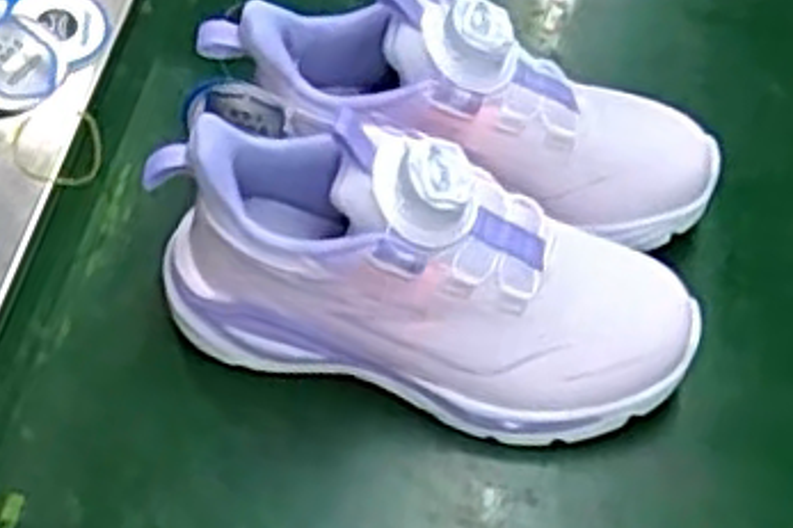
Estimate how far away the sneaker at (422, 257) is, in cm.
49.7
